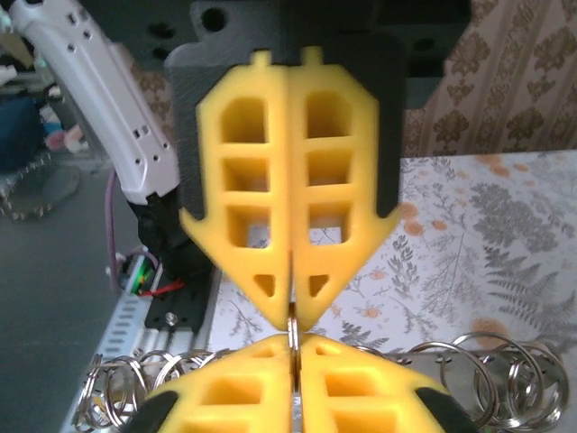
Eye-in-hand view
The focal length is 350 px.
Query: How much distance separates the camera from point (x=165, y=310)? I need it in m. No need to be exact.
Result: 0.43
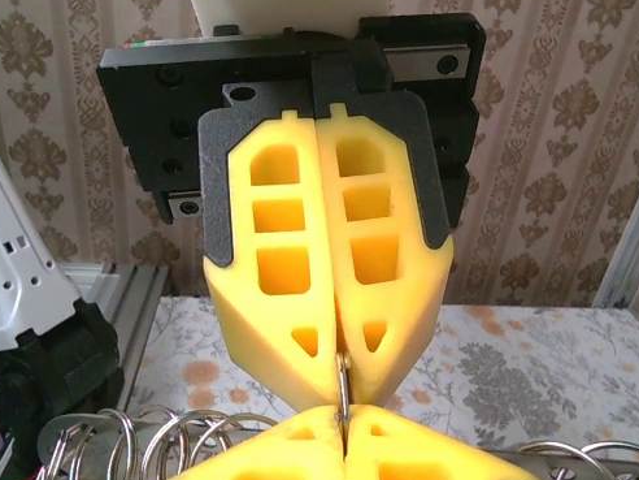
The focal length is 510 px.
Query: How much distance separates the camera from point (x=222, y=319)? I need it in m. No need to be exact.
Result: 0.10
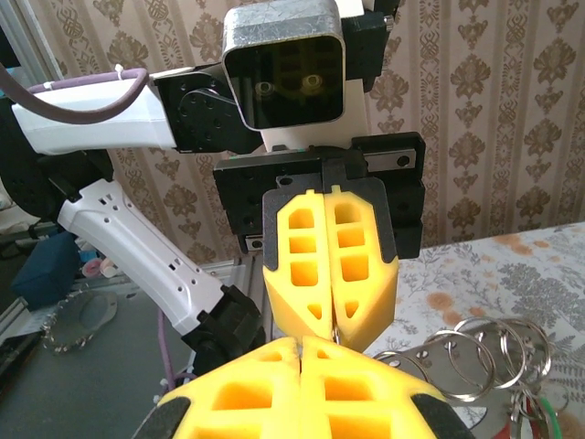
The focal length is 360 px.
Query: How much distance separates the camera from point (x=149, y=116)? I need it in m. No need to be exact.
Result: 0.28
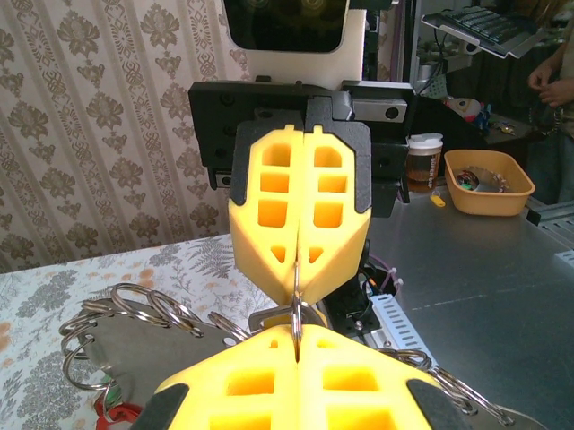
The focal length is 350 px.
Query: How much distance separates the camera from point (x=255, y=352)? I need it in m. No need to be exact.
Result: 0.08
